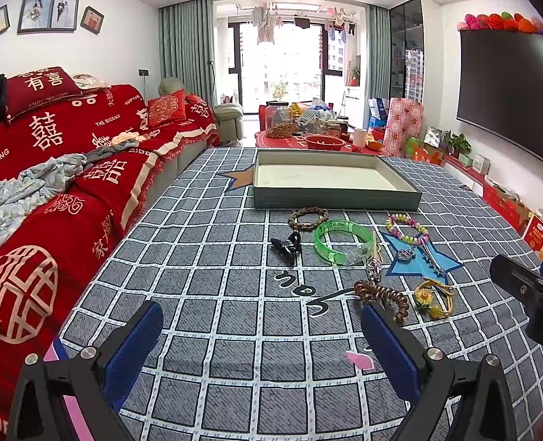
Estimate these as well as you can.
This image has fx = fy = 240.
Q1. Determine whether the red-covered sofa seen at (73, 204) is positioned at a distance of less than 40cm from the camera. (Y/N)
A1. N

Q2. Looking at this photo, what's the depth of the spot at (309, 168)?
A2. ~51.0cm

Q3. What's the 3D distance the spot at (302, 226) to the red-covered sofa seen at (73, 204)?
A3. ~82.1cm

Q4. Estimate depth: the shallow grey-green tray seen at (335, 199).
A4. ~35.5cm

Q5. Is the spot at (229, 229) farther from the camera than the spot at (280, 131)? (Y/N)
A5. N

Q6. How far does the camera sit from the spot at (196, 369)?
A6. ~14.9cm

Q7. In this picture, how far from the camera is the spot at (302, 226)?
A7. ~31.3cm

